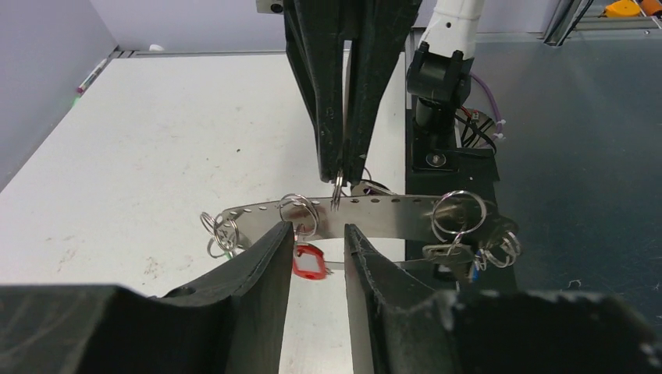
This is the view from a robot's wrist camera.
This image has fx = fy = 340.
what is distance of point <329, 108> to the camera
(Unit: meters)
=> Approx. 0.136 m
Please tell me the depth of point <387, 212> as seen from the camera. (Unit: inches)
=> Approx. 6.6 in
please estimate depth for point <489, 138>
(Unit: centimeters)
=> Approx. 54.6 cm
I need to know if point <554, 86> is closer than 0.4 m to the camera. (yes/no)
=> No
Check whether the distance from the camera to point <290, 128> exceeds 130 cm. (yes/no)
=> No
